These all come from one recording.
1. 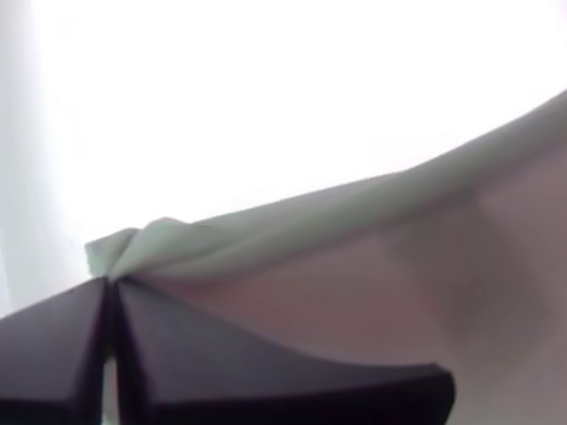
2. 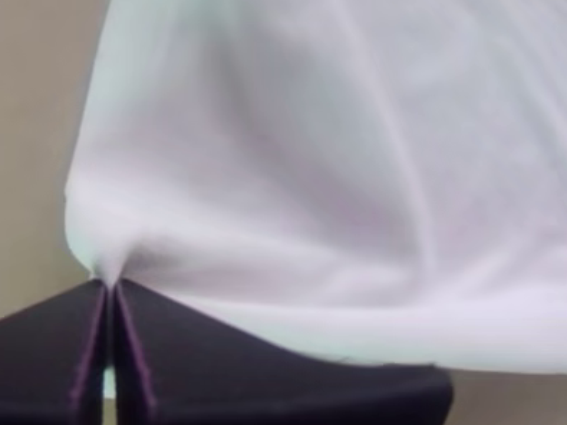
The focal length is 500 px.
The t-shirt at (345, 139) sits 190 mm from the camera.
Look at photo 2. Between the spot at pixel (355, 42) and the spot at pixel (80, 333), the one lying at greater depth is the spot at pixel (355, 42).
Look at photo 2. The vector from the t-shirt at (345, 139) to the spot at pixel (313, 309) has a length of 64 mm.
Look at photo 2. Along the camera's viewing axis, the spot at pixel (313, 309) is 186 mm out.
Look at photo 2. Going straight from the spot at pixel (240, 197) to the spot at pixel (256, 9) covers 70 mm.
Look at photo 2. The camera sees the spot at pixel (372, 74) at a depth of 202 mm.
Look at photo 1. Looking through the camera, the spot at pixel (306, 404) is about 43 mm away.
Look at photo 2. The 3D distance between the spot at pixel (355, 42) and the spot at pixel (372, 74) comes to 15 mm.
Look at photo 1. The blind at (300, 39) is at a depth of 789 mm.
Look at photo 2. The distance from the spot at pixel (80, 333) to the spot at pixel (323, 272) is 131 mm.
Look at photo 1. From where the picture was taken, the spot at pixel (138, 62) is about 727 mm away.
